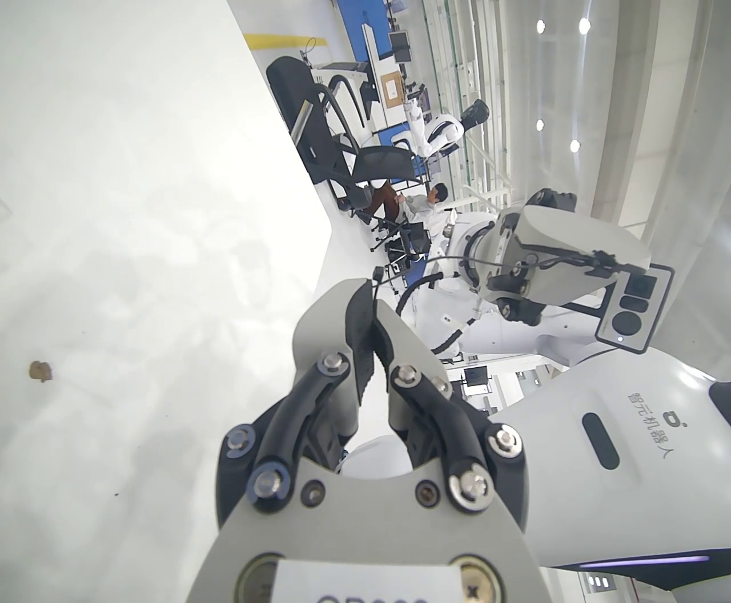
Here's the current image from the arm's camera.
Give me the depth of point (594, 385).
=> 36 centimetres
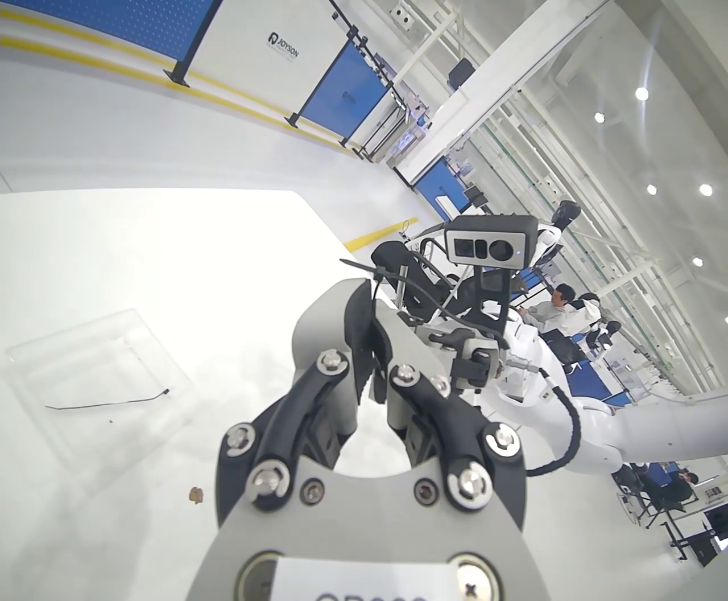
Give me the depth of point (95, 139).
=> 108 centimetres
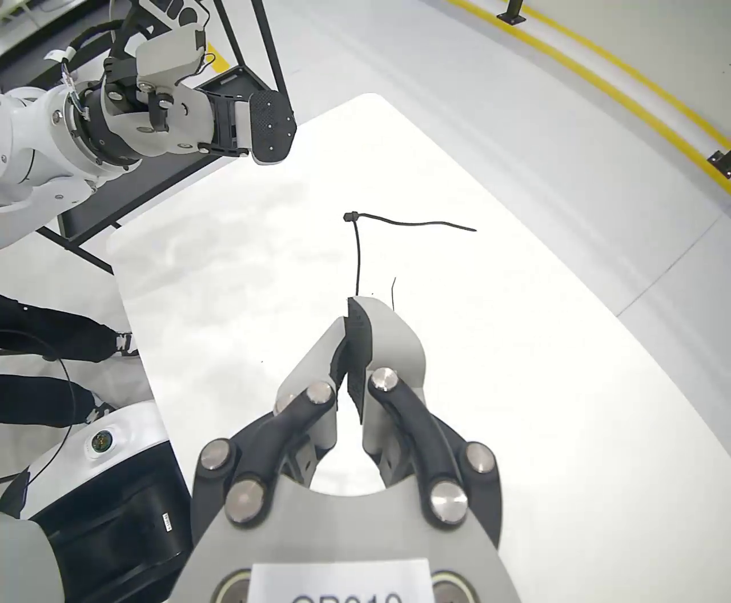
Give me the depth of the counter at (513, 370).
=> 35 centimetres
